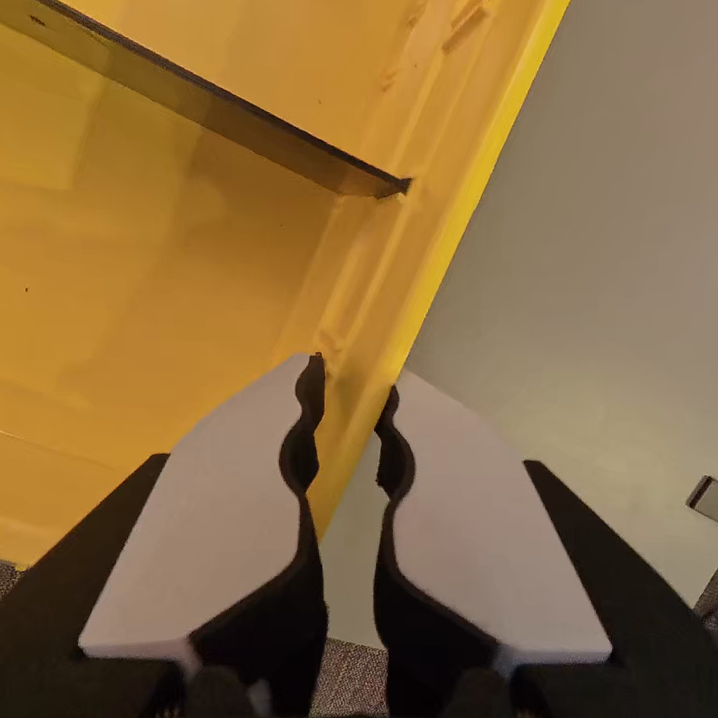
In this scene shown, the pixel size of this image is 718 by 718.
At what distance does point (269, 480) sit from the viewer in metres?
0.085

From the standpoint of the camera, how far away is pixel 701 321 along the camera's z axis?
0.810 feet

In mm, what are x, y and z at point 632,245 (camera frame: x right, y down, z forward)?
(119, -47, 233)

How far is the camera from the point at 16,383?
18.9 cm

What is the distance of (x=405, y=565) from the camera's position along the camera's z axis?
0.232 feet

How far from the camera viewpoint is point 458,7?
159 millimetres

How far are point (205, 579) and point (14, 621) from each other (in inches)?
0.93

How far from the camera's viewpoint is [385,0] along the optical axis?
194 mm

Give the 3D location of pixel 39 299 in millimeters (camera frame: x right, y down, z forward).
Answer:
(-116, -20, 187)

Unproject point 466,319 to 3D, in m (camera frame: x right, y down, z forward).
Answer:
(0.045, -0.015, 0.224)

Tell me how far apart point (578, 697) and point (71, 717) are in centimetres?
5.6

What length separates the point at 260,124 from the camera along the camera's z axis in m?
0.146

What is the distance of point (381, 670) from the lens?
3.556 feet

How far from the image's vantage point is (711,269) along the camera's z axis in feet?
0.797
